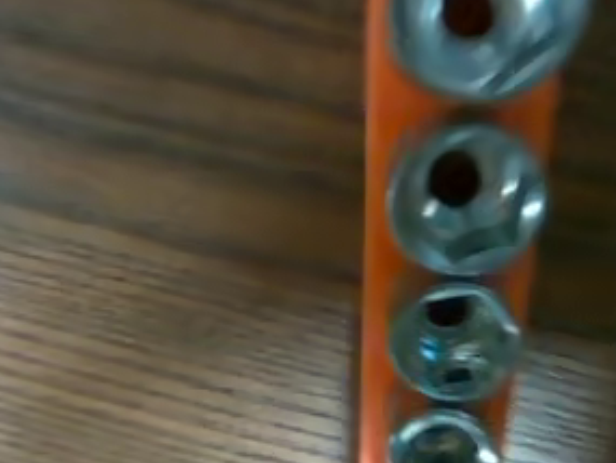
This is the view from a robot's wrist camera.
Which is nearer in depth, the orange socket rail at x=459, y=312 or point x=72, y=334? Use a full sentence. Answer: The orange socket rail at x=459, y=312 and point x=72, y=334 differ in depth, and the closer of them is the orange socket rail at x=459, y=312.
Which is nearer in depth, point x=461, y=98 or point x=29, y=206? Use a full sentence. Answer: Point x=461, y=98 and point x=29, y=206 differ in depth, and the closer of them is point x=461, y=98.
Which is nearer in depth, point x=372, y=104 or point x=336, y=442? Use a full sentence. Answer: Point x=372, y=104 and point x=336, y=442 differ in depth, and the closer of them is point x=372, y=104.
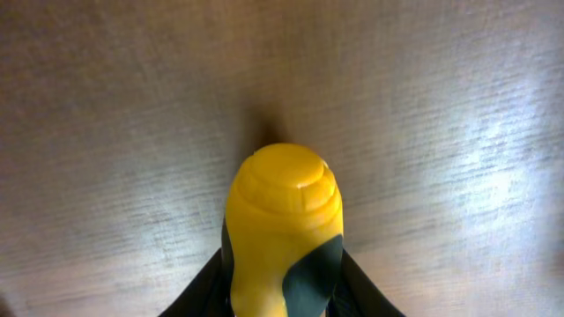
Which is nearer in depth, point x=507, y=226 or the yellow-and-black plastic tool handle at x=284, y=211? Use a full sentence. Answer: Point x=507, y=226 and the yellow-and-black plastic tool handle at x=284, y=211 differ in depth, and the closer of them is the yellow-and-black plastic tool handle at x=284, y=211.
